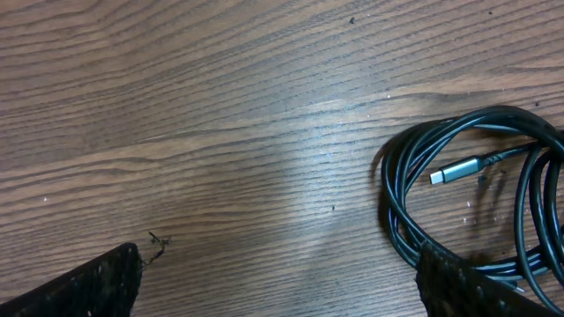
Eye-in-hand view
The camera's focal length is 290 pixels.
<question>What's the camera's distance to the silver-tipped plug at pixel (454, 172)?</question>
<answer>Around 17.1 centimetres.</answer>
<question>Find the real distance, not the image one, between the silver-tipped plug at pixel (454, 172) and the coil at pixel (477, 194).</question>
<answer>Around 3.4 centimetres.</answer>
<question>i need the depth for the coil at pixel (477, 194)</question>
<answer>Around 18.8 centimetres.</answer>
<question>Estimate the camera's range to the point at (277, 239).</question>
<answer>Around 18.3 centimetres.</answer>
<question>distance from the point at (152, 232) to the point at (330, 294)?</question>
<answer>Around 12.0 centimetres.</answer>
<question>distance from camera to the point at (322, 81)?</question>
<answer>Around 19.2 centimetres.</answer>
